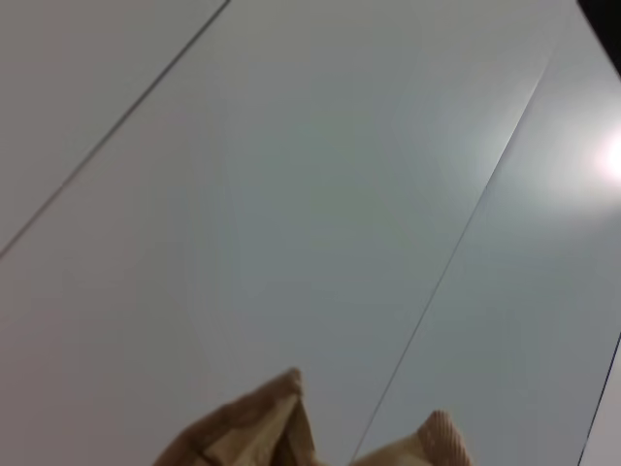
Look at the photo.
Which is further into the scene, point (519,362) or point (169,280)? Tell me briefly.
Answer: Point (519,362), it's more distant.
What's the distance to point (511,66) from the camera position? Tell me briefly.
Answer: 824 millimeters, roughly.
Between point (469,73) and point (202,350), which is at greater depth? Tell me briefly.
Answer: Point (469,73) is more distant.
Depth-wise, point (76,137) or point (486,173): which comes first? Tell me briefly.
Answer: Closer: point (76,137)
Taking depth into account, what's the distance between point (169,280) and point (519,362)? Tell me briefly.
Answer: 531 millimeters or so.
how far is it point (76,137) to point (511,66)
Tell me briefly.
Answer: About 611 millimeters, straight-line.
